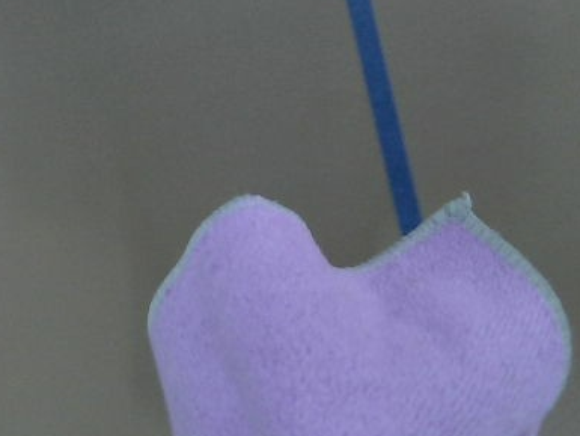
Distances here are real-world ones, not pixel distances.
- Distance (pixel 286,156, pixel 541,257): 114 millimetres
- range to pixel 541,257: 301 millimetres
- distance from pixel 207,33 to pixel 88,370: 163 millimetres
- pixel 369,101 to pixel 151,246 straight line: 116 millimetres
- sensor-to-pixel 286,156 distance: 305 millimetres
